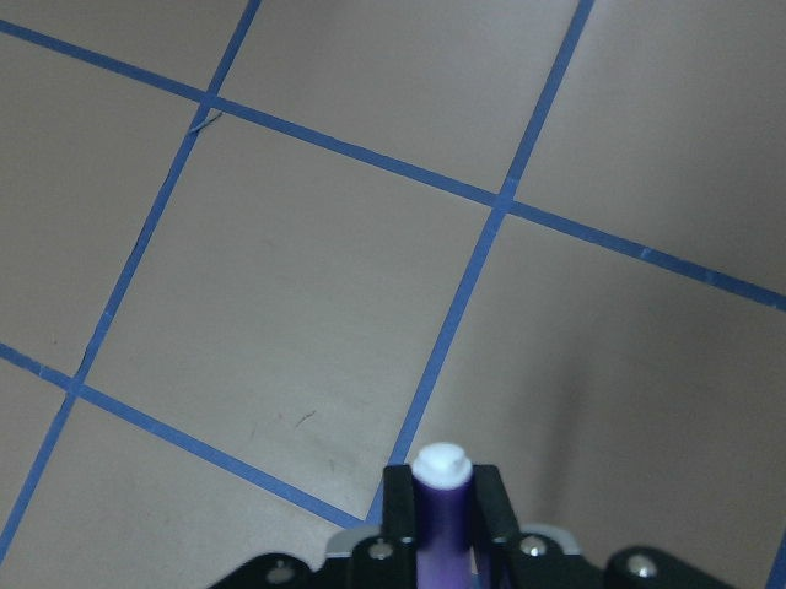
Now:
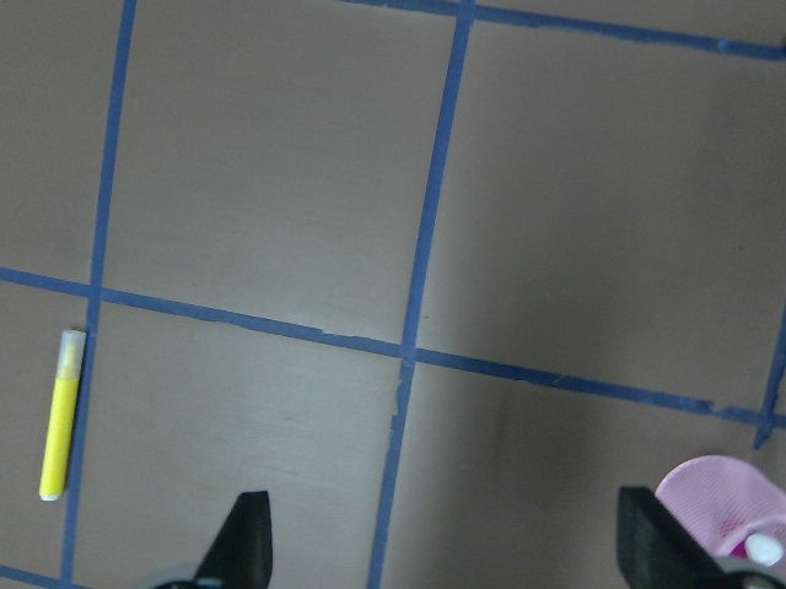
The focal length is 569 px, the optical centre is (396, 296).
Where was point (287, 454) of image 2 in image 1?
out of view
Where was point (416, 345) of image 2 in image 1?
out of view
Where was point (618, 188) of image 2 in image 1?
out of view
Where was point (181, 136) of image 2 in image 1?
[510, 387]
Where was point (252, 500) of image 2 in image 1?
on the gripper
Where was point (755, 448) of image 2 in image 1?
out of view
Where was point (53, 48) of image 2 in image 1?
[389, 261]
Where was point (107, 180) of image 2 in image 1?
[415, 412]
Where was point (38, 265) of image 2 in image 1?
[311, 483]
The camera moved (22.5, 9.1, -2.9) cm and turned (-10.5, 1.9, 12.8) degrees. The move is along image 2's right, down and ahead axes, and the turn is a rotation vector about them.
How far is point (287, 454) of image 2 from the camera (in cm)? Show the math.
In image 1: out of view, so can't triangulate
Estimated depth ≈ 42.2 cm
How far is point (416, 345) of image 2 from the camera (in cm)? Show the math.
In image 1: out of view, so can't triangulate
Estimated depth ≈ 40.5 cm
